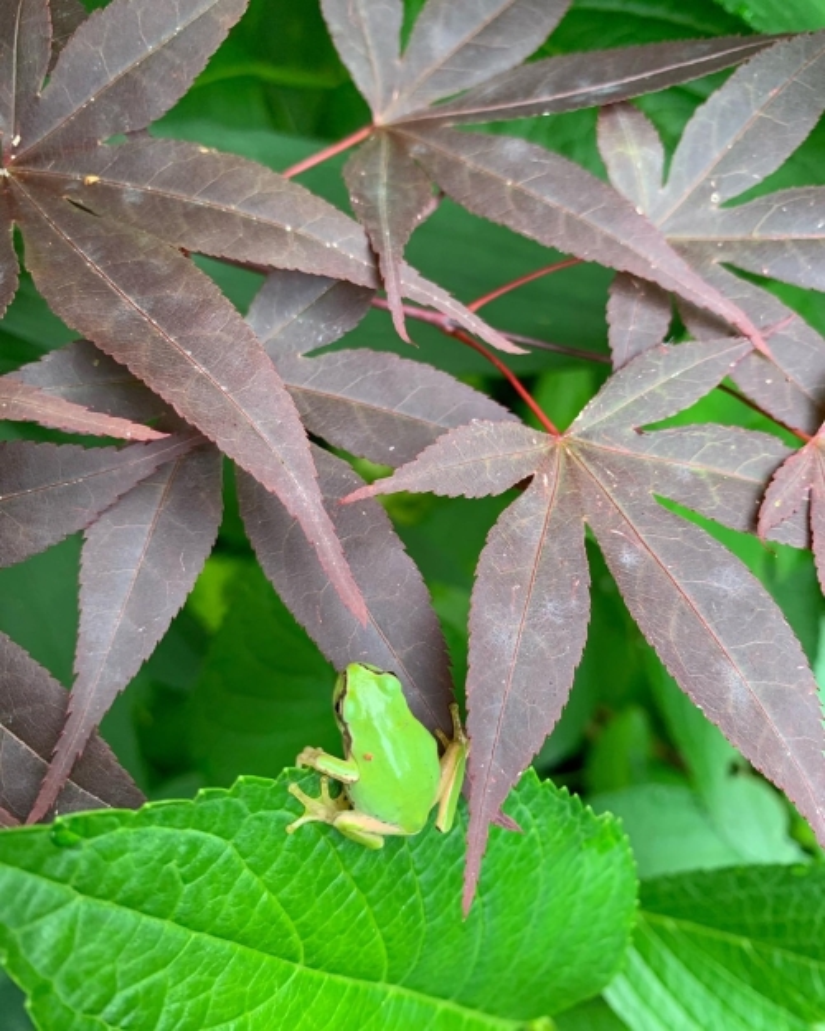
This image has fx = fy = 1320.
The spot at pixel column 193, row 858 has a depth from the camera of 209 mm.
From the viewpoint of this photo, the green tree frog at pixel column 383, row 764 is 241 mm away.
Going straight from the green tree frog at pixel column 383, row 764 to the japanese maple leaf at pixel column 642, row 563 covers 60 mm.
The image puts the japanese maple leaf at pixel column 642, row 563 at a depth of 228 mm.
In this image, the depth of the spot at pixel column 238, row 228 is roughly 222 mm.
From where the picture was taken, the spot at pixel column 340, row 497 is about 225 mm away.
The spot at pixel column 20, row 487 lies at roughly 217 mm from the camera.
